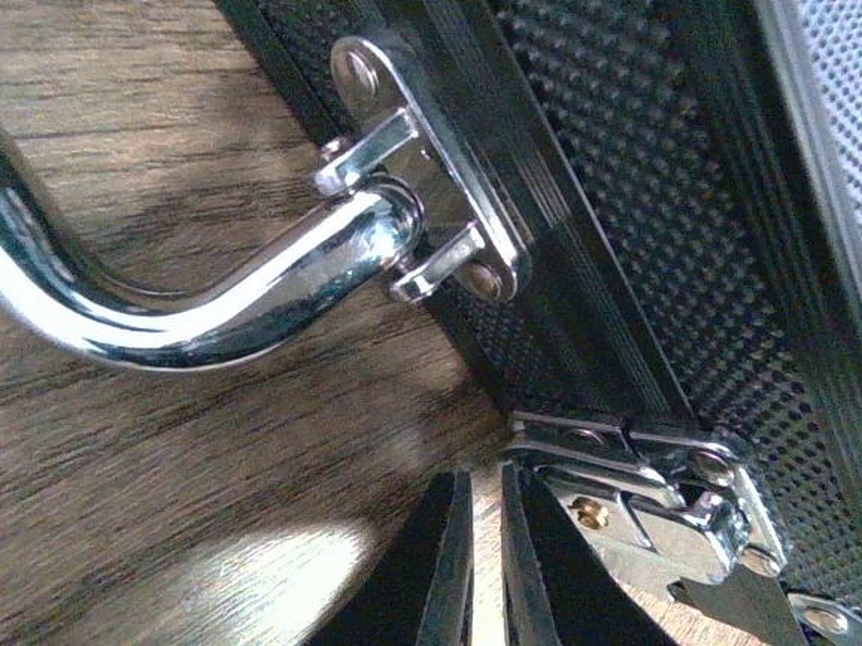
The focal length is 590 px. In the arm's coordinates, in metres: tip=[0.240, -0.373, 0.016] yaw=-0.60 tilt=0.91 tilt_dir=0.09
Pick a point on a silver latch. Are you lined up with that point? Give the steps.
Silver latch: pixel (667, 507)
Spot straight below the gripper: (486, 506)
Error right in the image ~ 0.002 m
Error up in the image ~ 0.004 m
Image right, in the arm's axes = (cos(yaw), sin(yaw)) = (cos(-0.60), sin(-0.60)) = (0.825, -0.565)
Image up, in the arm's axes = (-sin(yaw), cos(yaw)) = (0.565, 0.825)
Move = error right * image right + error up * image up = 0.002 * (0.825, -0.565) + 0.004 * (0.565, 0.825) = (0.004, 0.002) m
Target = tip + move = (0.240, -0.373) + (0.004, 0.002) = (0.244, -0.371) m
Length of the move = sqrt(0.004**2 + 0.002**2) = 0.004 m
Lined up (within 0.02 m)? 0.004 < 0.02, so yes
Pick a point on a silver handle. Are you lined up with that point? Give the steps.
Silver handle: pixel (57, 288)
Spot straight below the gripper: (486, 506)
Error right in the image ~ -0.059 m
Error up in the image ~ 0.031 m
Image right, in the arm's axes = (cos(yaw), sin(yaw)) = (cos(-0.60), sin(-0.60)) = (0.825, -0.565)
Image up, in the arm's axes = (-sin(yaw), cos(yaw)) = (0.565, 0.825)
Move = error right * image right + error up * image up = -0.059 * (0.825, -0.565) + 0.031 * (0.565, 0.825) = (-0.031, 0.059) m
Target = tip + move = (0.240, -0.373) + (-0.031, 0.059) = (0.209, -0.314) m
Length of the move = sqrt((-0.031)**2 + 0.059**2) = 0.067 m
Lined up (within 0.02 m)? 0.067 >= 0.02, so no
